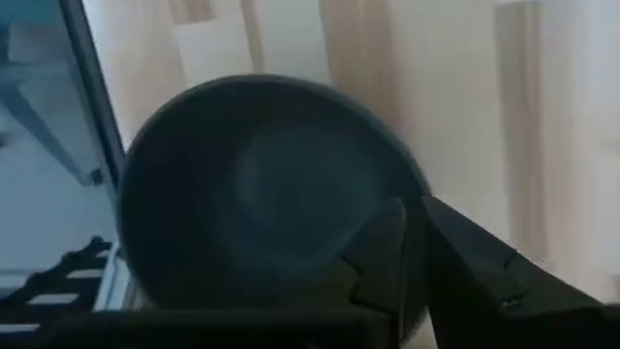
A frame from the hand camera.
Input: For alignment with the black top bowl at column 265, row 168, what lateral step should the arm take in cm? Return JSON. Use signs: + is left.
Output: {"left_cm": 6.7}
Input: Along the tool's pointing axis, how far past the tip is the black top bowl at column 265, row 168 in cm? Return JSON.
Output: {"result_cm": 13.0}
